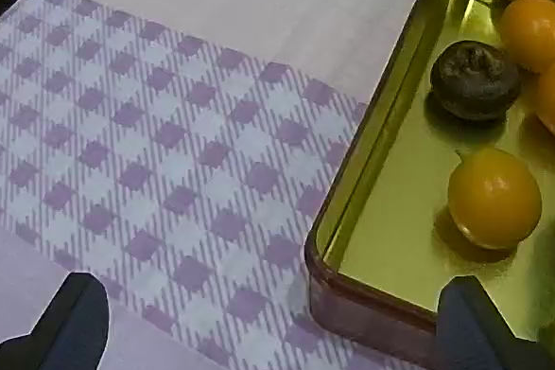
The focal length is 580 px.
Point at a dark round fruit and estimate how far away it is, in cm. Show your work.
Location: (475, 79)
Endpoints: (443, 50), (505, 112)
Size in the image = √((505 - 443)² + (112 - 50)²) = 88 px
Physical size ≈ 4.1 cm
Distance = focal length · physical size / size in the image = 580 · 4.1 / 88 = 27.0 cm
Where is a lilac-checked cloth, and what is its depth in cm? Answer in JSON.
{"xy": [112, 139], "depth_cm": 27.4}
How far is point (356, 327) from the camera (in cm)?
19.6
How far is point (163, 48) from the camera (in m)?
0.308
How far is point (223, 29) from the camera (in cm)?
31.4
